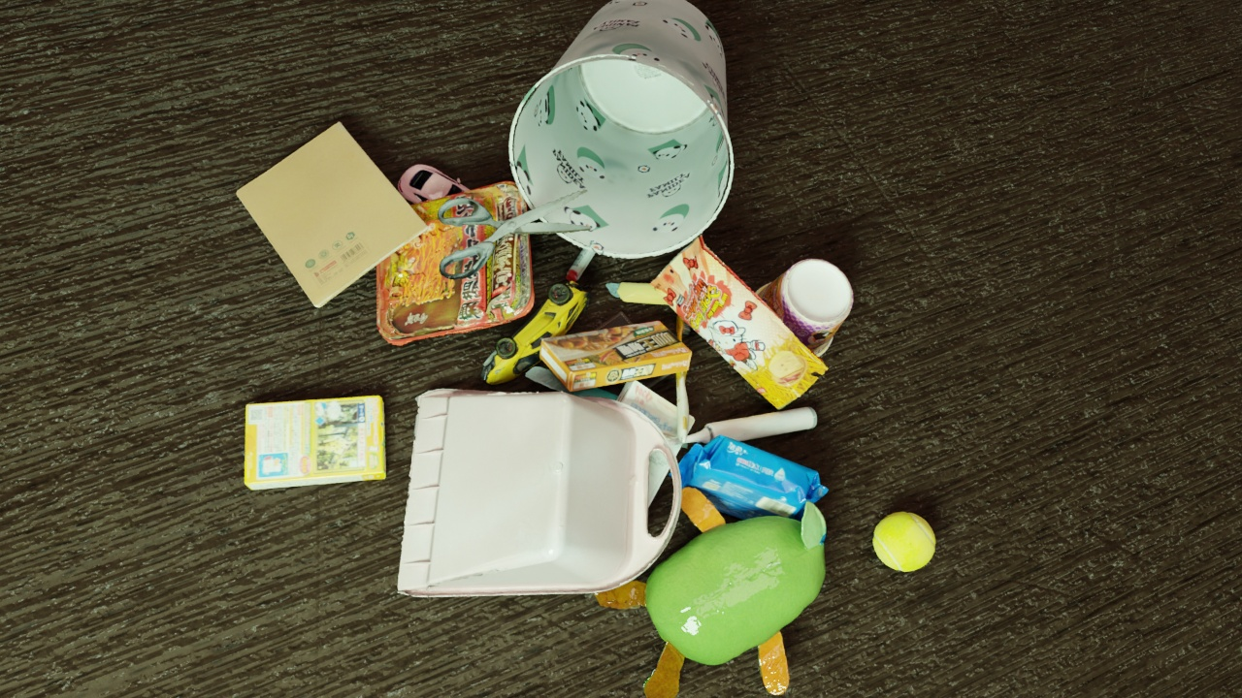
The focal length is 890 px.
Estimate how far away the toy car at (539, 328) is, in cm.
99.8
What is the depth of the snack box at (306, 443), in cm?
94.2
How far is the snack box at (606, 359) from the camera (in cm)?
97.7
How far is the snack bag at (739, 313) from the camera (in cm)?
100.6
